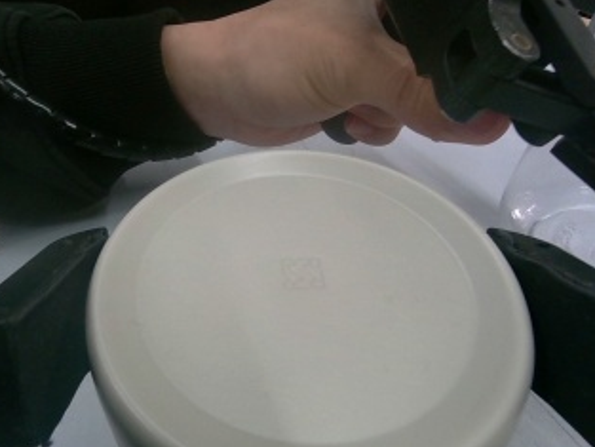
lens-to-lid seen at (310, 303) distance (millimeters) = 71
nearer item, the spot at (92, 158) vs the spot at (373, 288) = spot at (373, 288)
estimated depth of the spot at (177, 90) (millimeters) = 187
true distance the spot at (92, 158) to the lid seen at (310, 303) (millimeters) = 179
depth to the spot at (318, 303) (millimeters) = 71
